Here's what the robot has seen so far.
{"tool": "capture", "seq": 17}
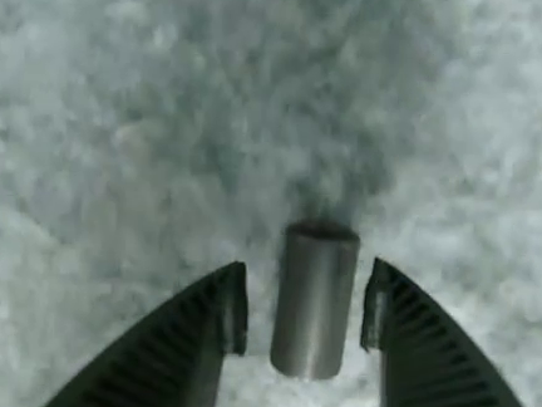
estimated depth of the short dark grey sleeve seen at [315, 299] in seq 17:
0.13 metres
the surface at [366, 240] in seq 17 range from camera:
0.14 metres
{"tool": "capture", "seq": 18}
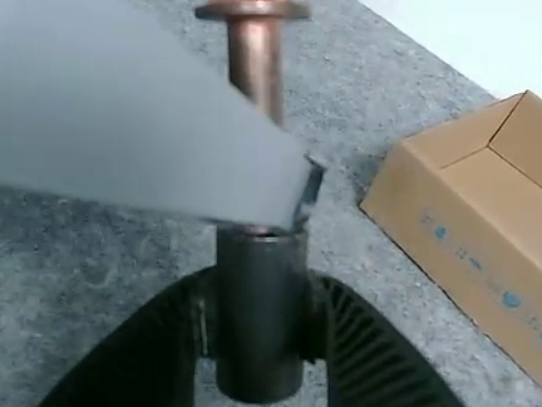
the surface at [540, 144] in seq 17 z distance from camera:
0.13 metres
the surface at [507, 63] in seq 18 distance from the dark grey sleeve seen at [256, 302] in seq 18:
0.42 metres
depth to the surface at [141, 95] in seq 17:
0.13 metres
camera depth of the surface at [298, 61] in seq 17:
0.13 metres
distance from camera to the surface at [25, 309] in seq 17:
0.14 metres
